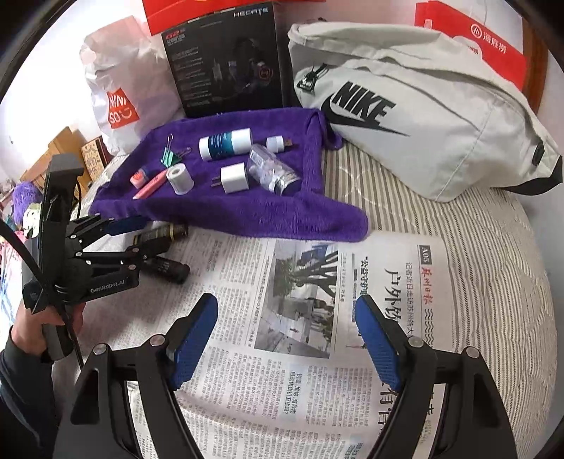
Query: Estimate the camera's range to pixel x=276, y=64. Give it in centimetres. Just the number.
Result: 26.9
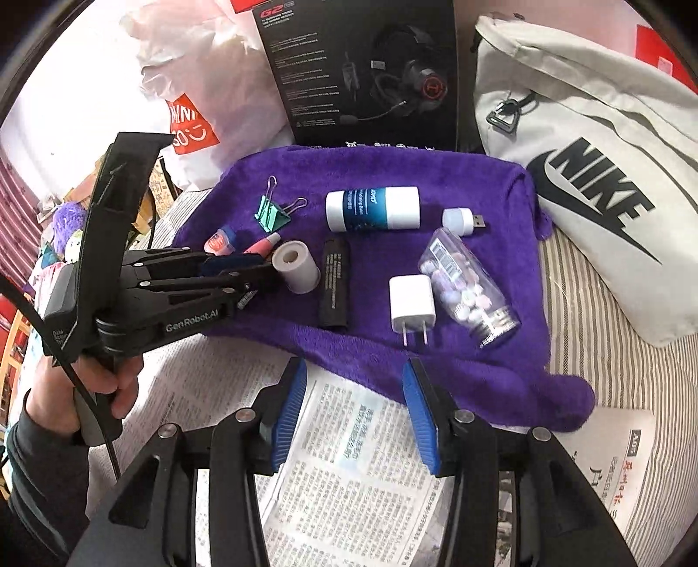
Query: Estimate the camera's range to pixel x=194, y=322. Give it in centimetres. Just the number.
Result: 11.9
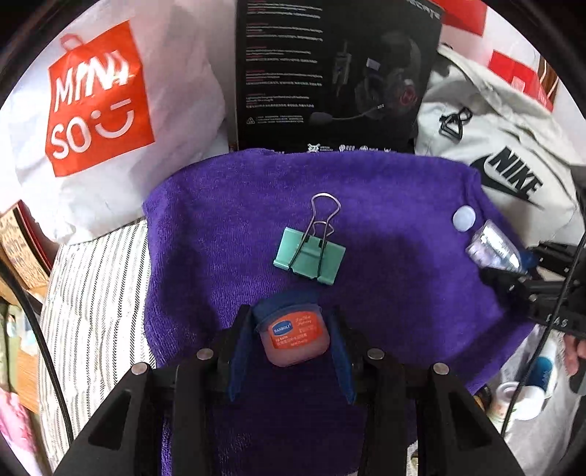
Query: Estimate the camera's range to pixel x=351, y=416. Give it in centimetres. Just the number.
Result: 9.6
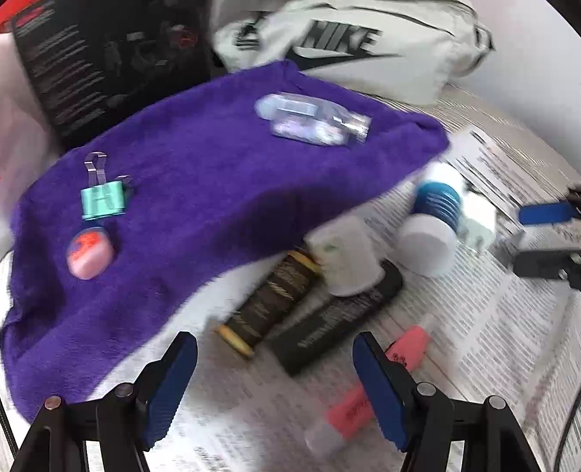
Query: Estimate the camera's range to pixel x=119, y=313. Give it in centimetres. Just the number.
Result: 10.4
